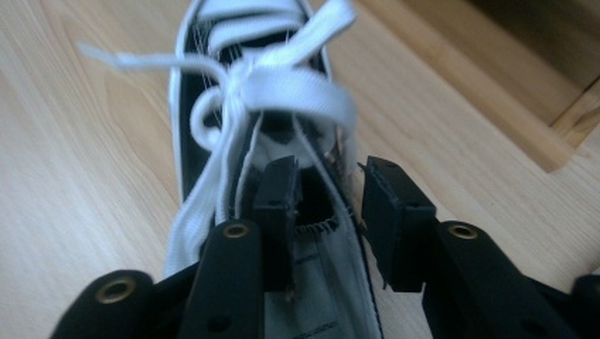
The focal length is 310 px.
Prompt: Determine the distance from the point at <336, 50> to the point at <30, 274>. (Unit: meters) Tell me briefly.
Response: The distance of the point at <336, 50> from the point at <30, 274> is about 0.218m.

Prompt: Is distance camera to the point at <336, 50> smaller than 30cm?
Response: Yes.

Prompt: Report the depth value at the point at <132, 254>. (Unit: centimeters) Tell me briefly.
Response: The z-distance from the camera to the point at <132, 254> is 15.1cm.

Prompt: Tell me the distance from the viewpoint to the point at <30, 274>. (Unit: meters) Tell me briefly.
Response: The depth of the point at <30, 274> is 0.143m.

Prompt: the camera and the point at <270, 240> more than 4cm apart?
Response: Yes.

